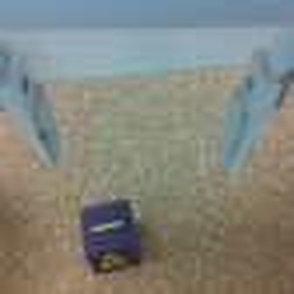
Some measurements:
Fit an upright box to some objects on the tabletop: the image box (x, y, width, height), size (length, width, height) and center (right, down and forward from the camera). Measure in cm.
purple cube: [80, 200, 60, 73]; [3.4, 3.4, 3.5]; [-2.4, 6.4, 25.6] cm

